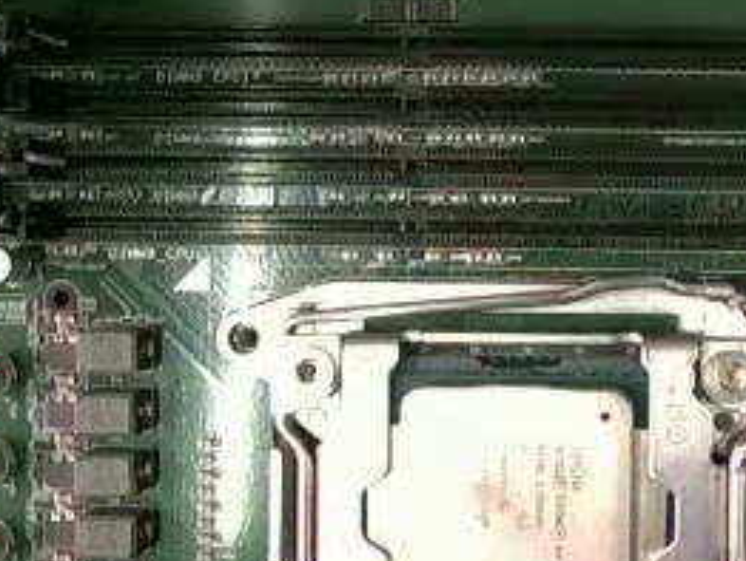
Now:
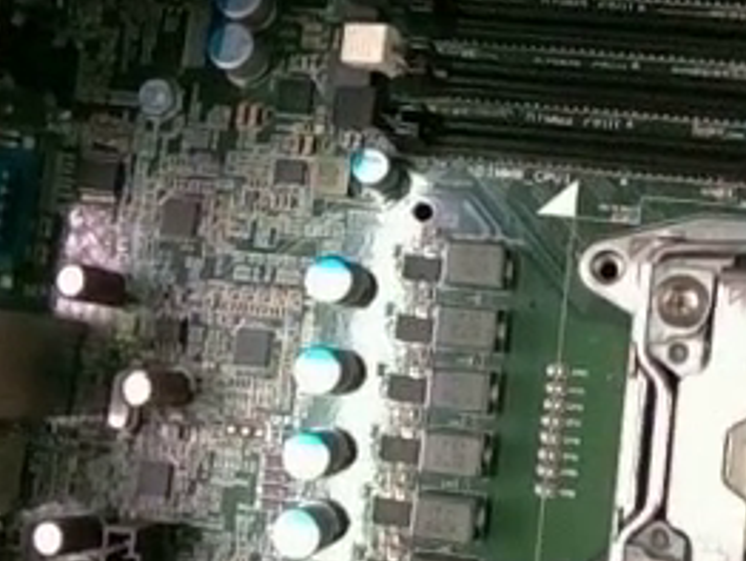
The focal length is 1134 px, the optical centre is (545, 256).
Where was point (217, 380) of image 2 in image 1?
out of view
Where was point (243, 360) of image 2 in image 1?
out of view
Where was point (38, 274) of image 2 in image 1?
out of view
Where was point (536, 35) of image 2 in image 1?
[150, 115]
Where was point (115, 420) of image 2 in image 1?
out of view
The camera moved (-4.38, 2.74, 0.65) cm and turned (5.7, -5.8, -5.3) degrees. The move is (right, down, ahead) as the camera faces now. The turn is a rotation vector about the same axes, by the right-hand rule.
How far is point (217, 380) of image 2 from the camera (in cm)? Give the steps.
Same point in image 1: out of view, so can't triangulate
Depth by eye: about 19.3 cm
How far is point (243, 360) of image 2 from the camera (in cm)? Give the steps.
Same point in image 1: out of view, so can't triangulate
Depth by eye: about 19.2 cm
